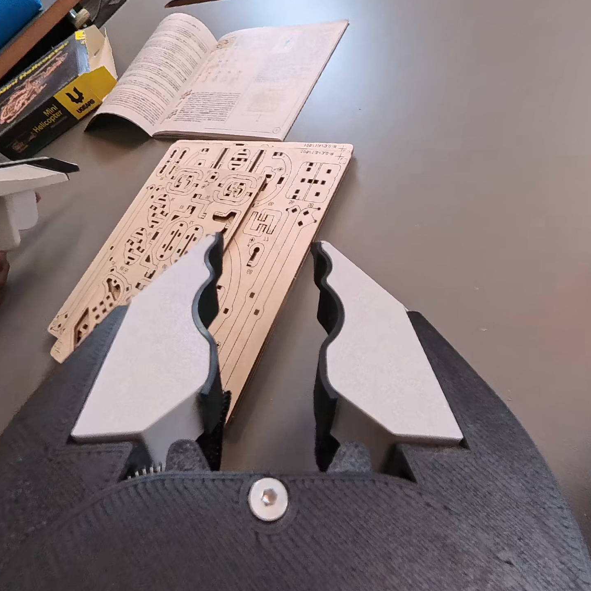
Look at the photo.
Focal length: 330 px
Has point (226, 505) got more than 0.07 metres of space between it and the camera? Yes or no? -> No.
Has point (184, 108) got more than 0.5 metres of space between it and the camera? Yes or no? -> No.
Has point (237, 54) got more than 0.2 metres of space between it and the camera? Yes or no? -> Yes.
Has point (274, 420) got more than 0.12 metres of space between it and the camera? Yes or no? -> Yes.
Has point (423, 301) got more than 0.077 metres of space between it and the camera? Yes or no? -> Yes.
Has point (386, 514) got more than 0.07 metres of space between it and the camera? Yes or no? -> No.
